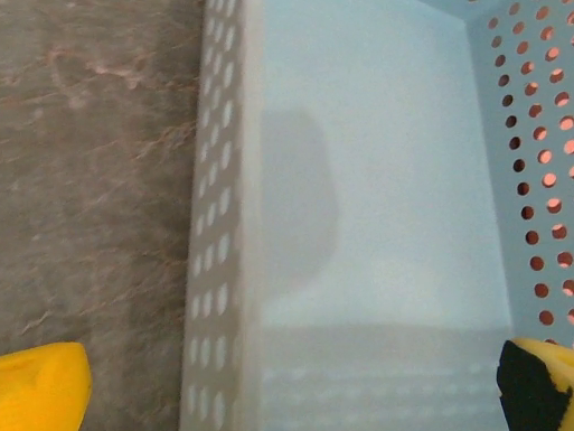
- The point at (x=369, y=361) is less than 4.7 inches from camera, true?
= No.
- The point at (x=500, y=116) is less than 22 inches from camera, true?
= Yes.
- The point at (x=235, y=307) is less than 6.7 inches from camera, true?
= Yes.
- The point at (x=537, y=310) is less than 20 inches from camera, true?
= Yes.
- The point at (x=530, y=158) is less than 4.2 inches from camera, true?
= No.
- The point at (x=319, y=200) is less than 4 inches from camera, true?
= No.
